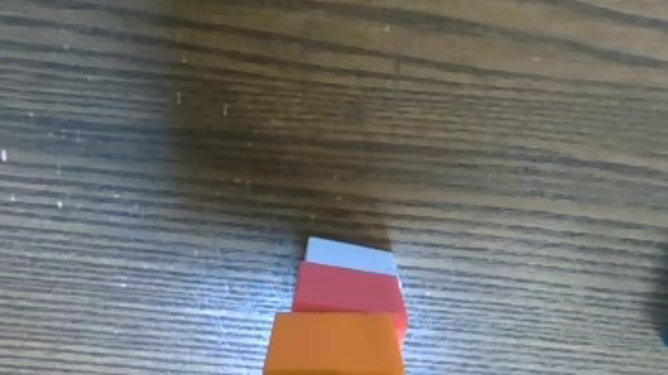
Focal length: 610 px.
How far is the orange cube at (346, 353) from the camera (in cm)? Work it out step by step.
Real span ≈ 2.6 cm
Edge pixels: (268, 353), (401, 353)
Span in pixels = 401 − 268 = 133 px
Depth = focal length × real span ÷ span in pixels = 610 × 2.6 ÷ 133 = 11.9 cm
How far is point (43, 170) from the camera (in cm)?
17.5
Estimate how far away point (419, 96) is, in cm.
16.8
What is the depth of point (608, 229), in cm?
18.1
